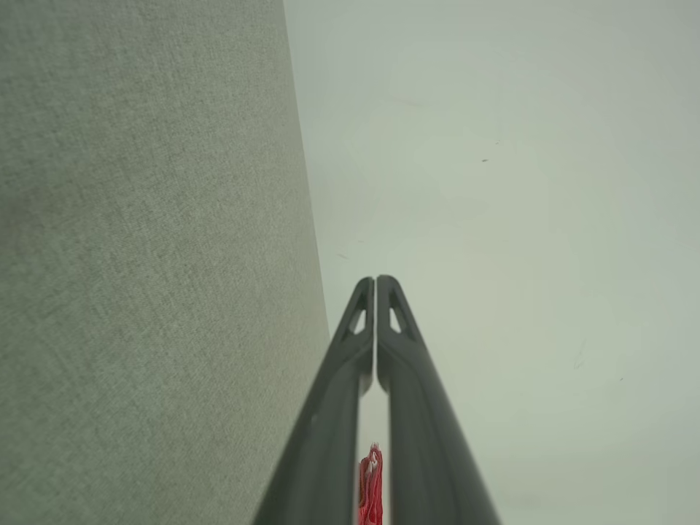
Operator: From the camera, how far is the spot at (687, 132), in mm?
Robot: 350
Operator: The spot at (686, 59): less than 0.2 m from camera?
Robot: No.
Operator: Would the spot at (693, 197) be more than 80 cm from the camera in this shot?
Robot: No.
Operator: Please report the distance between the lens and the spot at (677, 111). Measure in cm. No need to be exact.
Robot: 35
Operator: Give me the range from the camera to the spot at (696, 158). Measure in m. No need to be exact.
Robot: 0.35
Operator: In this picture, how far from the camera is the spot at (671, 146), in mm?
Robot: 358
